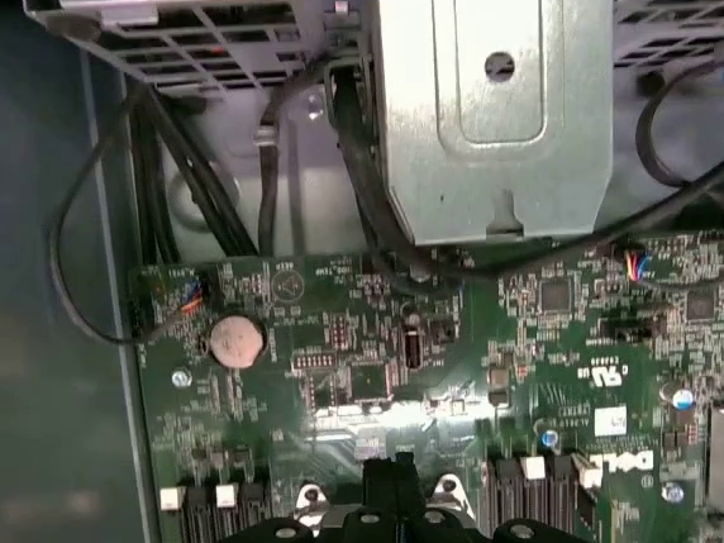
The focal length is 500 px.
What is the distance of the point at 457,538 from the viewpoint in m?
0.098

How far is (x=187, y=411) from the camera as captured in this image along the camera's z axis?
19.7 centimetres

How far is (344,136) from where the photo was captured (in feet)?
0.385

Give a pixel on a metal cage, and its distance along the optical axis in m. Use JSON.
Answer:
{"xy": [491, 113], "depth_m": 0.104}

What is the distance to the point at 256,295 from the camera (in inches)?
7.53

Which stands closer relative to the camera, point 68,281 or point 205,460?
point 68,281

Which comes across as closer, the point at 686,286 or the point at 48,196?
the point at 48,196

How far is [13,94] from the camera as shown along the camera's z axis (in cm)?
13.4

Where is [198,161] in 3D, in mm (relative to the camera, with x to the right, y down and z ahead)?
(-62, -42, 190)

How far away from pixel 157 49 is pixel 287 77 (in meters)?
0.049

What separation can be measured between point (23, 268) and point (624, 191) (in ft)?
0.693

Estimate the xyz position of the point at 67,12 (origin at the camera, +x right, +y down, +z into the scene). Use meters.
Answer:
(-0.062, -0.054, 0.104)

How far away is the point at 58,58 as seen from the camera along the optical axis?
0.509 ft

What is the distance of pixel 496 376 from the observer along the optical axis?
0.196 meters

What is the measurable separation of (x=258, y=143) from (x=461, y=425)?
0.137 metres

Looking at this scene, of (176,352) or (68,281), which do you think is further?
(176,352)

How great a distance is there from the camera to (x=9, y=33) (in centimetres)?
13.3

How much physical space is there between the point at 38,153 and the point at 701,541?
0.287 m
